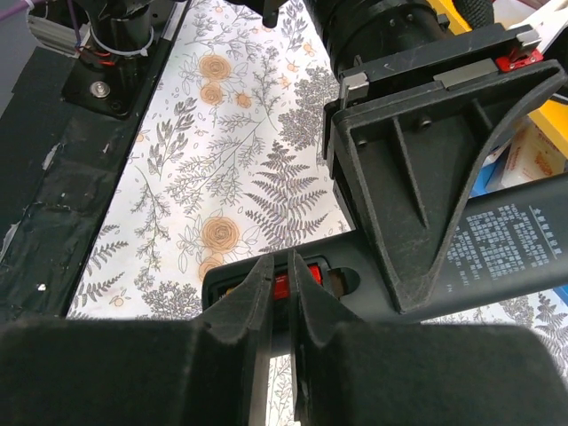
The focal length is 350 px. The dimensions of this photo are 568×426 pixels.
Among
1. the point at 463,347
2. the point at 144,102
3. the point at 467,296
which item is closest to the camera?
the point at 463,347

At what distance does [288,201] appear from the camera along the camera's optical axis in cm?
40.7

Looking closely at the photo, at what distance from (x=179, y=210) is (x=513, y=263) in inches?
11.96

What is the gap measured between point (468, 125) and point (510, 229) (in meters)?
0.048

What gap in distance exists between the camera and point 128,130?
379mm

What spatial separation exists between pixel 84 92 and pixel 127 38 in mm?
74

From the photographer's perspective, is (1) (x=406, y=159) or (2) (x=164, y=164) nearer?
(1) (x=406, y=159)

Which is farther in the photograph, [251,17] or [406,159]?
[251,17]

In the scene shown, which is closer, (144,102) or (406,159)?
(406,159)

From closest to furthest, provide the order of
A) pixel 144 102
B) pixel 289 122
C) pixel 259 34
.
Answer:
pixel 144 102, pixel 289 122, pixel 259 34

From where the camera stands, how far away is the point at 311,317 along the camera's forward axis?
83 mm

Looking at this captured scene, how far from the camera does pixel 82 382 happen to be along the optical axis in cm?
3.1

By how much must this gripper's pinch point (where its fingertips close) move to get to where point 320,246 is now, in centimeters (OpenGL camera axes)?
(1.8, 0.6, -0.7)

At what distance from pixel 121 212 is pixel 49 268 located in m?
0.080

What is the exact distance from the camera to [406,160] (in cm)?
14.4

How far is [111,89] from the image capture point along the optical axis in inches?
14.95

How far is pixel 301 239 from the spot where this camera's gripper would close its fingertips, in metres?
0.249

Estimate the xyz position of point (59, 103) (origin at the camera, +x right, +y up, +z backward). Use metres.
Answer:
(-0.237, 0.119, -0.363)

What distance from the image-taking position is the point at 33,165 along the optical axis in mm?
337

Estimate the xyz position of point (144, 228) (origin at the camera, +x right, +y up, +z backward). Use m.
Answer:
(-0.141, -0.012, -0.350)

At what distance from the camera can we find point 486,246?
14.6cm

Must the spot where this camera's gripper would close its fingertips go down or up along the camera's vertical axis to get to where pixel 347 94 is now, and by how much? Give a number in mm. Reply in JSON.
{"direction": "up", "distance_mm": 69}

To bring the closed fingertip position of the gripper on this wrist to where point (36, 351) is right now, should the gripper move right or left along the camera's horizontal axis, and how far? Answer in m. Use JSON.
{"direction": "left", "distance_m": 0.022}

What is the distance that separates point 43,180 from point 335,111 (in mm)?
314

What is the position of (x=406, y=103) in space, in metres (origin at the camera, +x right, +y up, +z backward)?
(0.050, 0.047, -0.143)

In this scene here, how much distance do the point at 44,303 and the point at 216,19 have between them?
0.390 m

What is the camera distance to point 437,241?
0.143 m
